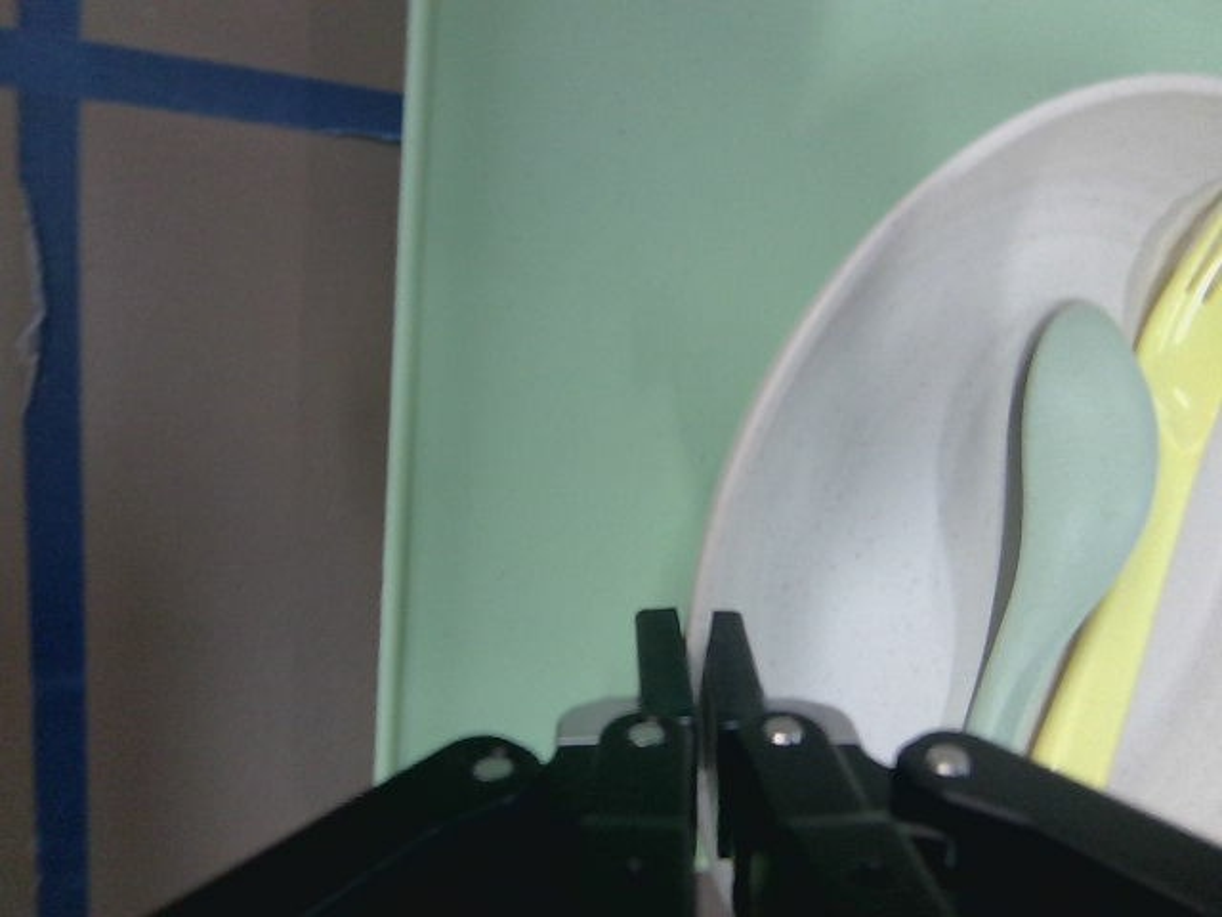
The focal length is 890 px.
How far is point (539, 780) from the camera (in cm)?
10.6
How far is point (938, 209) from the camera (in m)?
0.148
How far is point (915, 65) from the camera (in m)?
0.175
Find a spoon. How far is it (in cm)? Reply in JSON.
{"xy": [1089, 415], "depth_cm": 17.1}
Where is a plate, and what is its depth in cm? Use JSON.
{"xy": [863, 526], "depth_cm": 17.3}
